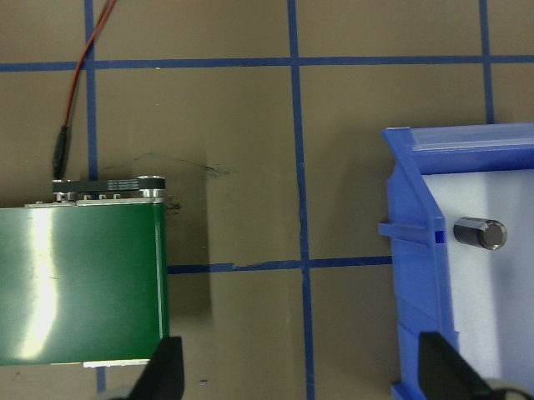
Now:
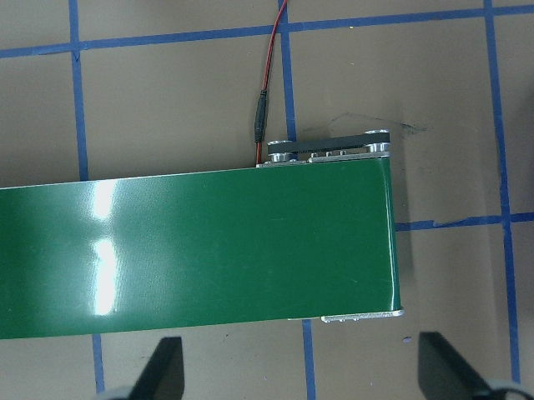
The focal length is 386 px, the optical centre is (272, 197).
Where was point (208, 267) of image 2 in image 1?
out of view
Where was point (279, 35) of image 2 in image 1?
[84, 72]
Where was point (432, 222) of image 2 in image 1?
[232, 264]
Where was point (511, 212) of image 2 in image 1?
[311, 257]
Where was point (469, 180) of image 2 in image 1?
[269, 224]
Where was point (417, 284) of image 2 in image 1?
[214, 327]
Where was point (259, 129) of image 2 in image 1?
[57, 165]
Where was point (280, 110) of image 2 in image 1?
[82, 147]
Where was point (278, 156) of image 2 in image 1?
[61, 195]
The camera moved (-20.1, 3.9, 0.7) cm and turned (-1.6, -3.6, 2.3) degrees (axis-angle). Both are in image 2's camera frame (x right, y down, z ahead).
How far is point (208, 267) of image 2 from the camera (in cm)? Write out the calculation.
In image 1: out of view, so can't triangulate
Depth: about 38.1 cm
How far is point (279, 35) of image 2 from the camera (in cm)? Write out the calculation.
In image 1: (84, 72)
Lens distortion: small
Corrected for the turn = (84, 72) rotated by (1.6, 3.6, -2.3) degrees = (107, 71)
Shift in x = 107 - 279 = -172 px
Pixels from centre = 107 - 272 = -165 px
Depth = (focal length * move right - pixels from centre * move ahead) / shift = (386 * (-20.1) - (-165) * 0.7) / (-172) = (-7758.6 - (-115.5)) / (-172) = -7643.1 / (-172) = 44.4 cm
